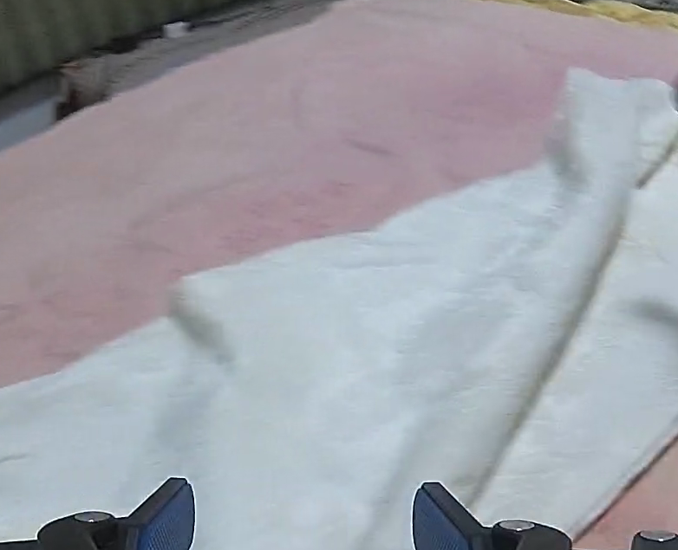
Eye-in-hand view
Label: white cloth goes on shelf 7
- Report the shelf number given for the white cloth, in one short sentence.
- The white cloth goes on shelf 7.
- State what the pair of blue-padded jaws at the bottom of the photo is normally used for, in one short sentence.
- They are normally used for gripping and picking things up.
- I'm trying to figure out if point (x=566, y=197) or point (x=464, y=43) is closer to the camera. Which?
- point (x=566, y=197)
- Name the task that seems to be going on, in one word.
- Folding
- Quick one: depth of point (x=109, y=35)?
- 55.1 inches
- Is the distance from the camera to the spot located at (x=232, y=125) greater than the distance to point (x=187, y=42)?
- no
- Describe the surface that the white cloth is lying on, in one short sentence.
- The white cloth is lying on a pink, fabric-like surface.
